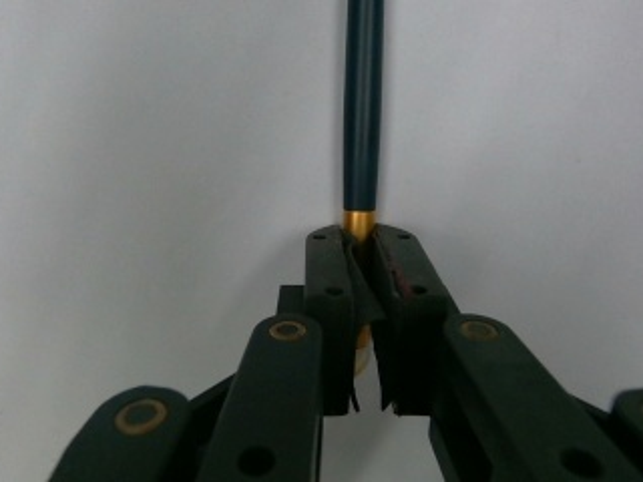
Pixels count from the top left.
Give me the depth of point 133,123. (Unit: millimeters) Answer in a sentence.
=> Point 133,123 appears at a camera distance of 104 millimeters.
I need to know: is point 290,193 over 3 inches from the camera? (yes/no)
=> Yes.
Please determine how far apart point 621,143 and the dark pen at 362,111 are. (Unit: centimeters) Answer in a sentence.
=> The Euclidean distance from point 621,143 to the dark pen at 362,111 measures 6.6 centimeters.
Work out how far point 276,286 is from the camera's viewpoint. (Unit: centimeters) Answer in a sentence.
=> Point 276,286 is at a depth of 11.4 centimeters.
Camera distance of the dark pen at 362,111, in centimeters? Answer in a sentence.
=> Measured from the camera, the dark pen at 362,111 is 9.1 centimeters away.
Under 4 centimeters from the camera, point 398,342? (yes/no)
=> No.
